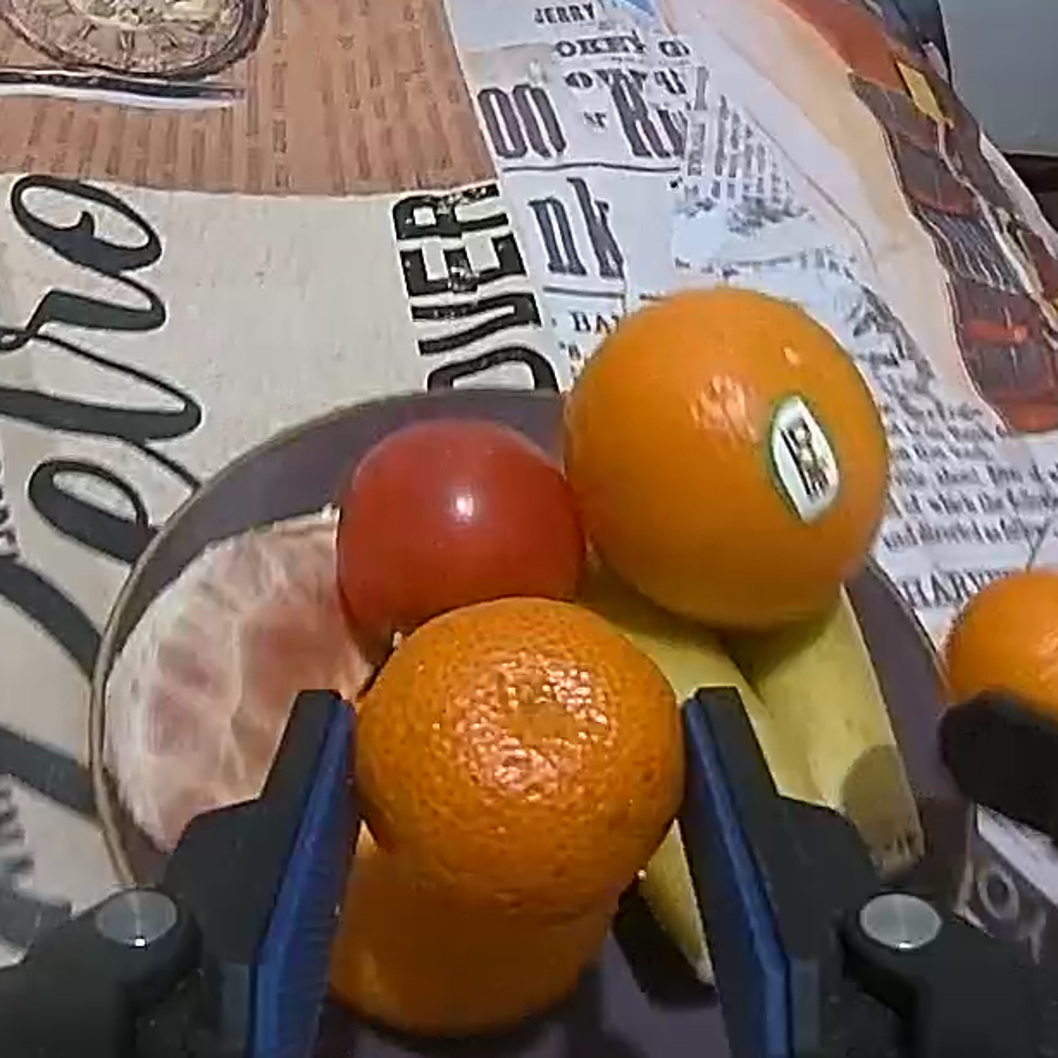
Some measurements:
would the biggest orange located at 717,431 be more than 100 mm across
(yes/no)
no

